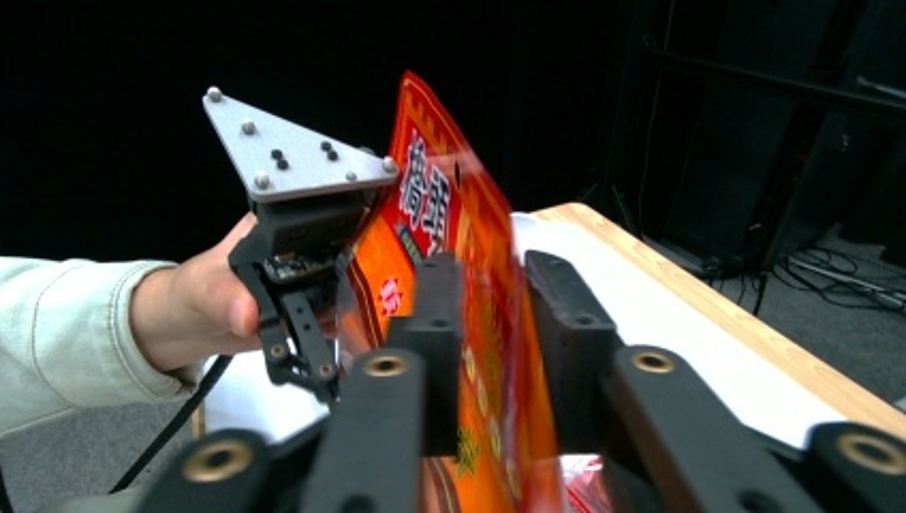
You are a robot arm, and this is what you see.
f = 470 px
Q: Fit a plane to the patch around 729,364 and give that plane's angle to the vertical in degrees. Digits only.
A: 90
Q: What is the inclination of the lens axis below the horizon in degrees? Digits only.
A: 31
